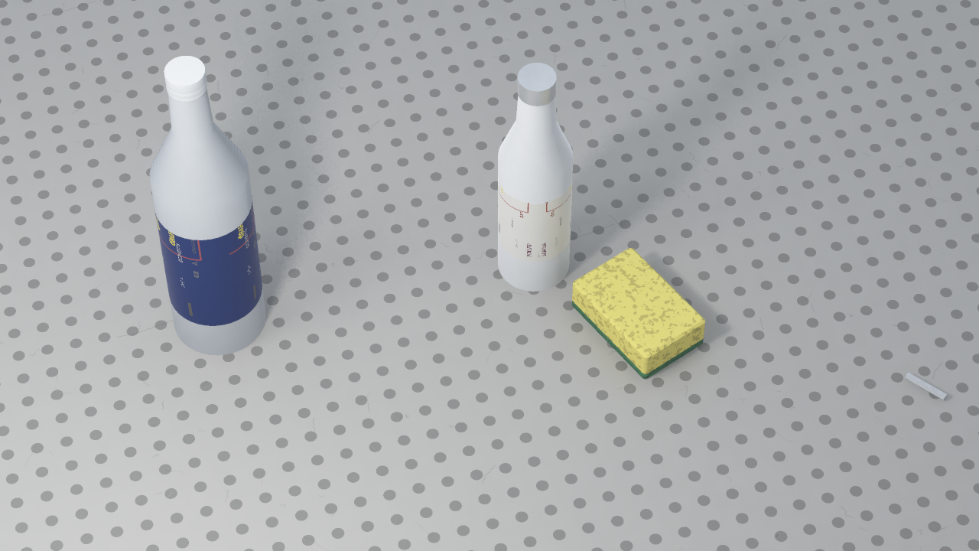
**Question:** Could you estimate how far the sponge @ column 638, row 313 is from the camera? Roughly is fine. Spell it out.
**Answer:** two hundred six centimetres

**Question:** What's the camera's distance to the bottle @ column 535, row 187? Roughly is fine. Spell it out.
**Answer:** two hundred centimetres

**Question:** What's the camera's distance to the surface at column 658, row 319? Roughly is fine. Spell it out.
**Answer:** two hundred five centimetres

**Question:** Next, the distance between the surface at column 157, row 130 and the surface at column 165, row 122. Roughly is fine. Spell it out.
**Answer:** one centimetre

